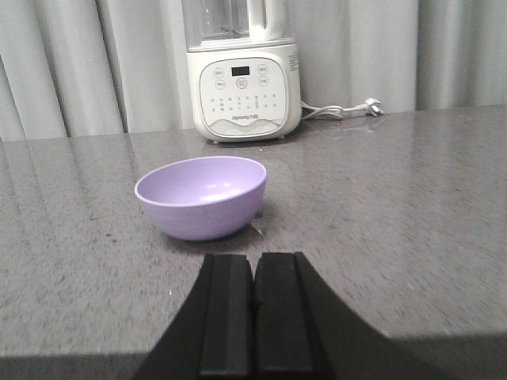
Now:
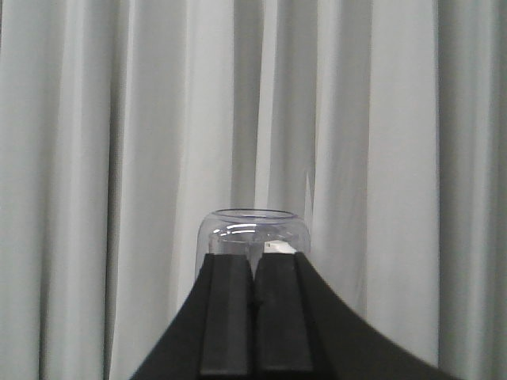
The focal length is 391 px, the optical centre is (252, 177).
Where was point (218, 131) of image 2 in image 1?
out of view
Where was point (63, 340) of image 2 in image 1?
[79, 95]
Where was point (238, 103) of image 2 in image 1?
out of view
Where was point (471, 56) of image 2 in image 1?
out of view
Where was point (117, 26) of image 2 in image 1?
out of view
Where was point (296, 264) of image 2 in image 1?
on the gripper
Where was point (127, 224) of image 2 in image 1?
out of view
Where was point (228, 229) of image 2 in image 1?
out of view
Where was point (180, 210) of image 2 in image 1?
out of view
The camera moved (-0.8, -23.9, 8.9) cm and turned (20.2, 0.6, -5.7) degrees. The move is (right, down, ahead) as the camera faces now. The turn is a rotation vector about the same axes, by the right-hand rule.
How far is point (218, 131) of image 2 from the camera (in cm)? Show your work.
Same point in image 1: out of view, so can't triangulate
Depth by eye ≈ 77.2 cm
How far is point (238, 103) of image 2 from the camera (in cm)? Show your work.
Same point in image 1: out of view, so can't triangulate
Depth by eye ≈ 79.1 cm
